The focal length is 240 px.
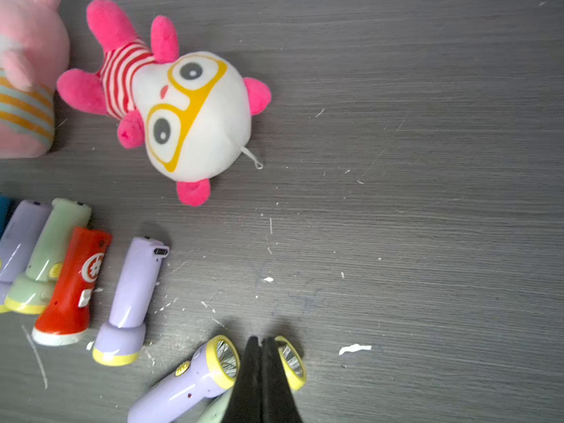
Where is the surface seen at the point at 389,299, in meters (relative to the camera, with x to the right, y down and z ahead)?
(0.111, 0.086, 0.254)

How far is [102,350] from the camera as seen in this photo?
0.227m

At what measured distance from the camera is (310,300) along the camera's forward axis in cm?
25.8

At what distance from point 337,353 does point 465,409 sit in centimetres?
12.6

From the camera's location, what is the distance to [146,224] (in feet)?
0.920

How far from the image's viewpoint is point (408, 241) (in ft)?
0.847

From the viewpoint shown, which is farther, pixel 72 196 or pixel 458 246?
pixel 72 196

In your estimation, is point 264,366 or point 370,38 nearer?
point 264,366

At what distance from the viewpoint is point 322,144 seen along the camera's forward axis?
10.83 inches

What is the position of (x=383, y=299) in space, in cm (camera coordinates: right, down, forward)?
(10.5, 8.6, 25.4)

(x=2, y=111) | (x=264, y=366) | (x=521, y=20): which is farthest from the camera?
(x=521, y=20)

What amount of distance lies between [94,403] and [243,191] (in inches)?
11.52

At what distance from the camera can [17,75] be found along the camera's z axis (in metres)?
0.229

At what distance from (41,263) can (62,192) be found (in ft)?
0.316

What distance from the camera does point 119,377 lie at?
0.868 ft

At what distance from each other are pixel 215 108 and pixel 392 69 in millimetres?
209

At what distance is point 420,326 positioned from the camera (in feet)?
0.817
